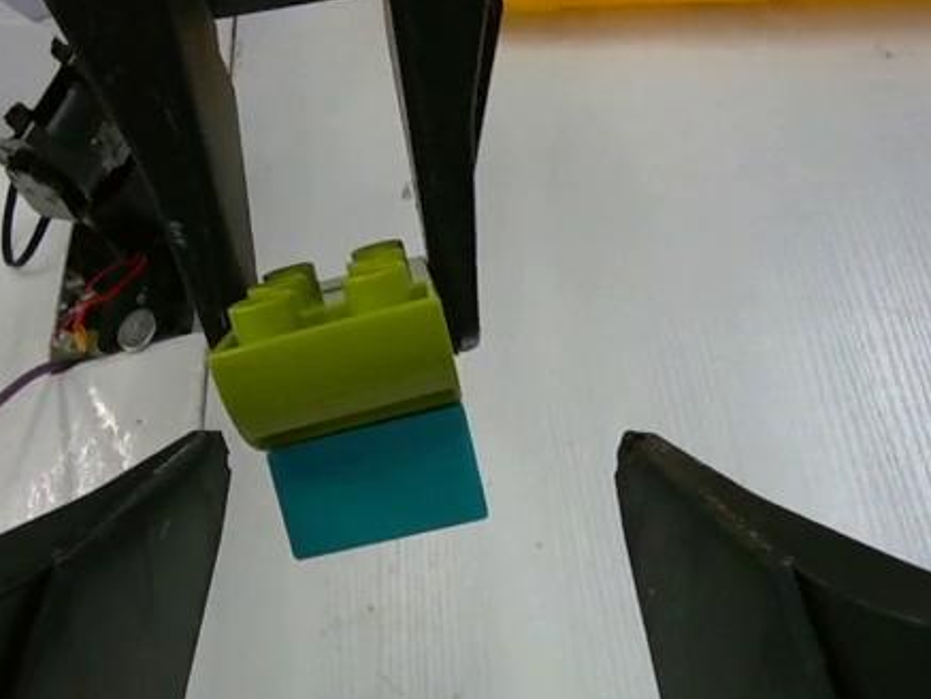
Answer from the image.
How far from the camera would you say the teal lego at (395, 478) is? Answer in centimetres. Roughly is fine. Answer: Approx. 12 centimetres
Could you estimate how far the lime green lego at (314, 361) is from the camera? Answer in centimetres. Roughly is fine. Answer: Approx. 11 centimetres
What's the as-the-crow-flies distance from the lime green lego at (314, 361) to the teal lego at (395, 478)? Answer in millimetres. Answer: Approx. 24 millimetres
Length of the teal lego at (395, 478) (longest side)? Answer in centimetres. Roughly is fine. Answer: Approx. 3 centimetres
